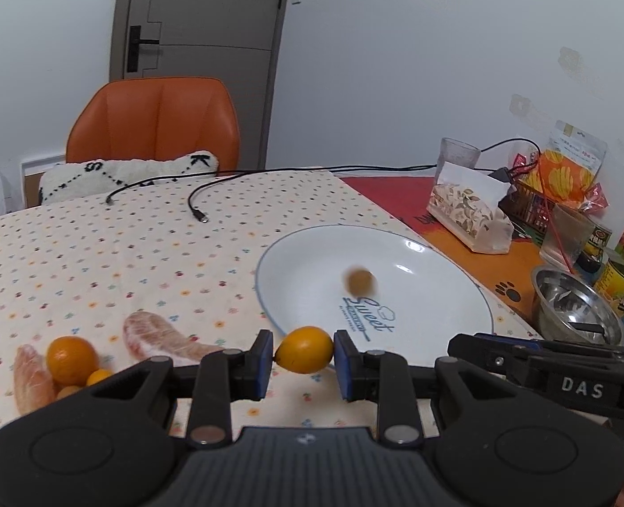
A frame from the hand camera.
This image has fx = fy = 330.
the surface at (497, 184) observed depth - 44 cm.
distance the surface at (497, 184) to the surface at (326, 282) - 33 cm.
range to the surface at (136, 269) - 29 cm.
